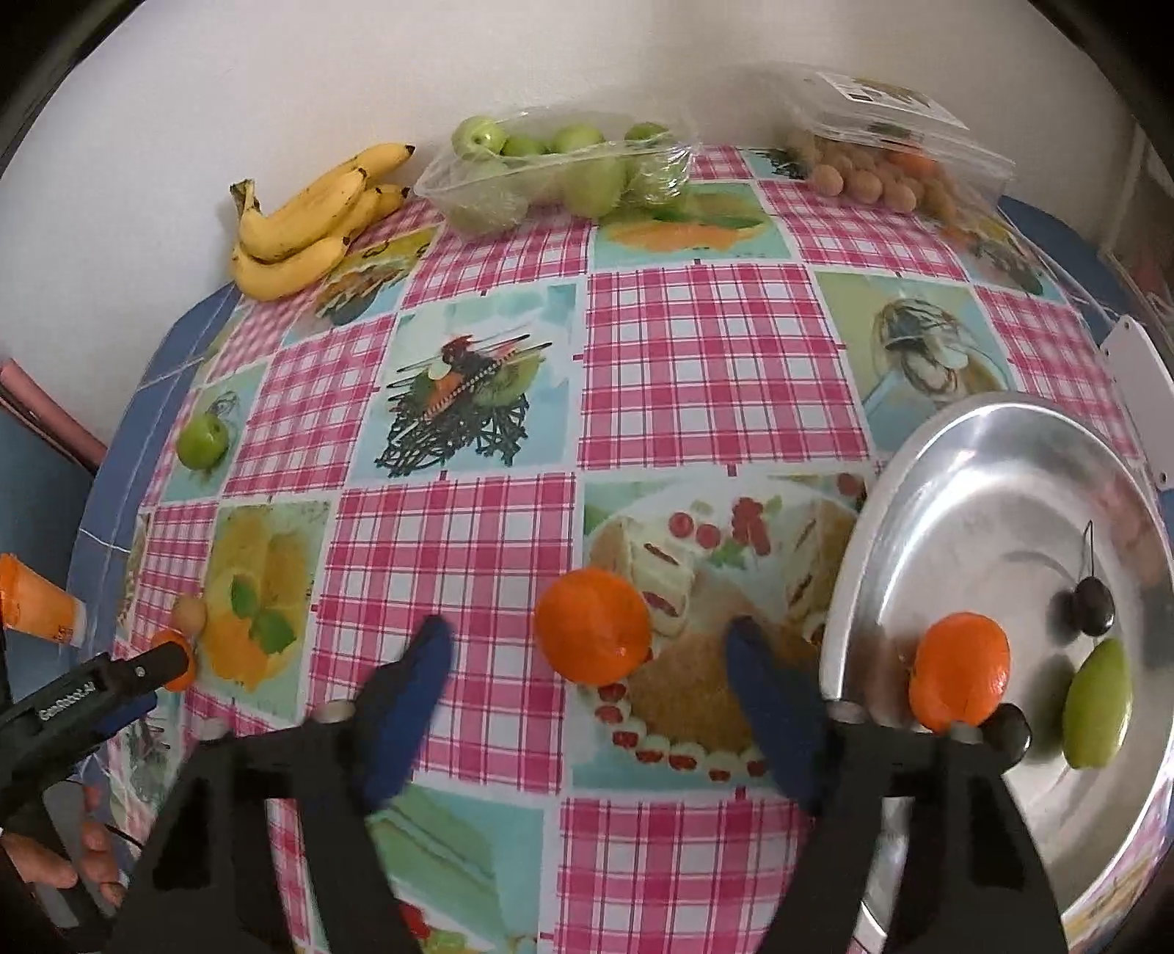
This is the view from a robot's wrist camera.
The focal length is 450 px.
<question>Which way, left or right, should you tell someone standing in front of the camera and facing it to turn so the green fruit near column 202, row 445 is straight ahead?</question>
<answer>right</answer>
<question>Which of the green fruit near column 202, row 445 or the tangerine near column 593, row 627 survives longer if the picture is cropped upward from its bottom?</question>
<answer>the green fruit</answer>
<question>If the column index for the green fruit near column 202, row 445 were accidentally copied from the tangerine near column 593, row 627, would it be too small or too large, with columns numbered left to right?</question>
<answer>too large</answer>
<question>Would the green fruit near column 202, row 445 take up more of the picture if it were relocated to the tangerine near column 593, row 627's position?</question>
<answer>yes</answer>
